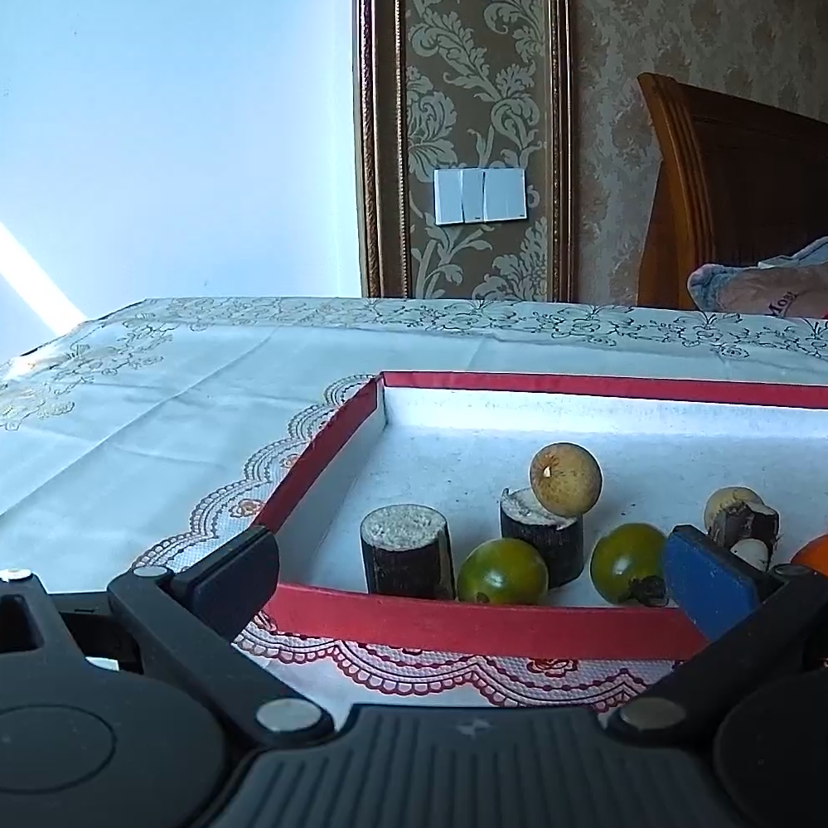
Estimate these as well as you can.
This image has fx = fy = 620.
In the real world, how wide is the tan round fruit near x=564, y=473? (in centimetres)
Answer:
2.8 centimetres.
